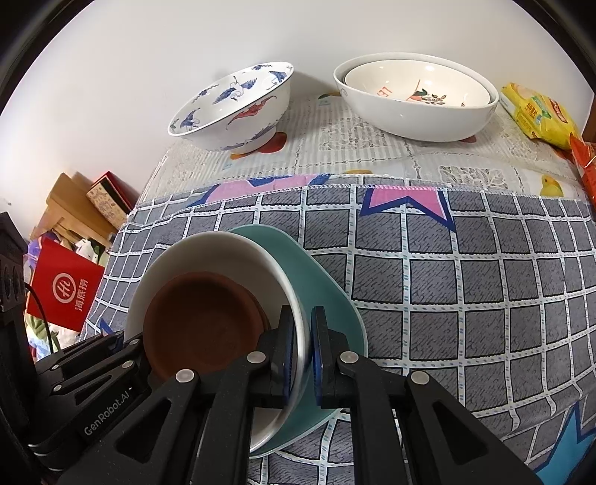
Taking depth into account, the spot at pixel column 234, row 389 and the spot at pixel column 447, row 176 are 22.5 centimetres apart.
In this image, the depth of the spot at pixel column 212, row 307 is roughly 12.0 centimetres.
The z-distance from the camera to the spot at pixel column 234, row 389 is 6.1 centimetres.
